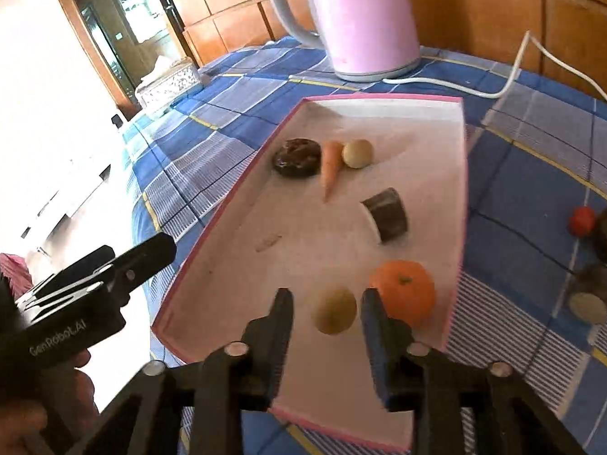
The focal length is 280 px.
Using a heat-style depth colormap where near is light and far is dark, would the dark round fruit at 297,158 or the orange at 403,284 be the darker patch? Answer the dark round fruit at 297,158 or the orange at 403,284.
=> the dark round fruit
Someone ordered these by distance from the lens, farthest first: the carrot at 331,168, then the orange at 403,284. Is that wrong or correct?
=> correct
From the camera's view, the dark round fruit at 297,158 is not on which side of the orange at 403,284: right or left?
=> right
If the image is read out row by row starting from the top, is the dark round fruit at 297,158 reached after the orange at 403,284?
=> no
